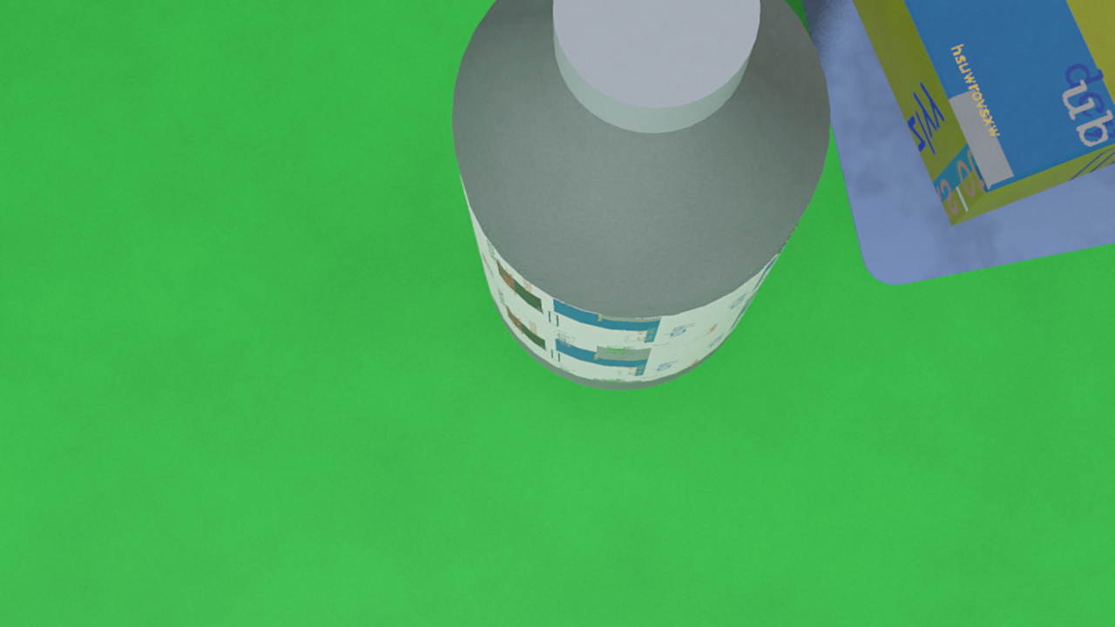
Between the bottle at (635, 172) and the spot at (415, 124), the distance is 167 mm.
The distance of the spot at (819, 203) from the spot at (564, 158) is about 163 mm.
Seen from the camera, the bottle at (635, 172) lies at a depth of 267 mm.
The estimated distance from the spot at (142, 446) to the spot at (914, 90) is 207 mm.
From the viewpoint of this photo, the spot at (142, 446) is 411 mm away.
